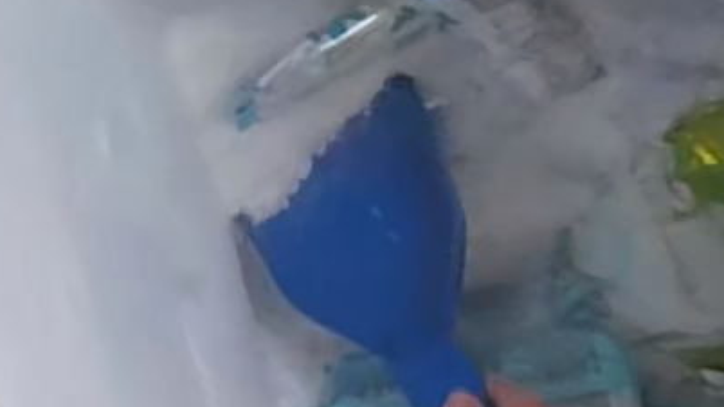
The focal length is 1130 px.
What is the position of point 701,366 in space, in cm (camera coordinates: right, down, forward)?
(18.4, 8.9, 62.0)

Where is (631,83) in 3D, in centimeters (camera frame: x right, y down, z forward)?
(14.6, -6.5, 62.0)

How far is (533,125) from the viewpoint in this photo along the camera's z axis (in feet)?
2.055

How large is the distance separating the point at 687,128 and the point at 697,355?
0.406 ft

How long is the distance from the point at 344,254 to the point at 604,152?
0.506 ft

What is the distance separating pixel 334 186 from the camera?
62.3cm

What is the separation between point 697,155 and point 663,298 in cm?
8.0

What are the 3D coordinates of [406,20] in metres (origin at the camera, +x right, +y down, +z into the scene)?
(0.023, -0.097, 0.603)

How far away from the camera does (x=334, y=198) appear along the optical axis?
2.038ft

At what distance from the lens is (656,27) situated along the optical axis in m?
0.604

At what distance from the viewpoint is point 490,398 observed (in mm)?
558

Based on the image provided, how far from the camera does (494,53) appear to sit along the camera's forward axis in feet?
1.945

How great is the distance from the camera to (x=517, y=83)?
60.6cm

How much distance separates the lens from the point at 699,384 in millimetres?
603

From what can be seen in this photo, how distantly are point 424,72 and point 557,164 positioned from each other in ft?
0.296

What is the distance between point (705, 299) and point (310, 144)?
0.764ft

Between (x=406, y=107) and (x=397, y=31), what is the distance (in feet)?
0.134

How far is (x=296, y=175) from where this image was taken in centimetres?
63.9
